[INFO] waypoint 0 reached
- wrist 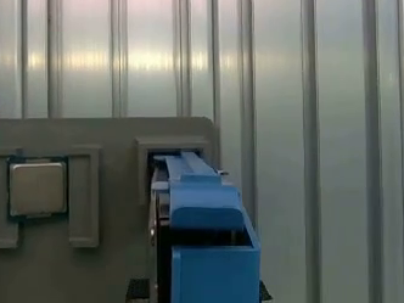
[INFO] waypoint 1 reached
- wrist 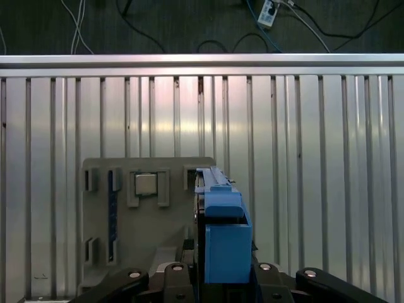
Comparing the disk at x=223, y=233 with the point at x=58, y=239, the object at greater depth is the point at x=58, y=239.
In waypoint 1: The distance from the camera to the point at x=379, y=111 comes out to 42 cm.
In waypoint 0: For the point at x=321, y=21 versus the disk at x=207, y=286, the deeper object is the point at x=321, y=21.
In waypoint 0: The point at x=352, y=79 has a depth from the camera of 31 cm.
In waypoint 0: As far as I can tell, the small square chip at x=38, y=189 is 28 cm from the camera.
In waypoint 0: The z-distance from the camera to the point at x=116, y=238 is 29 cm.
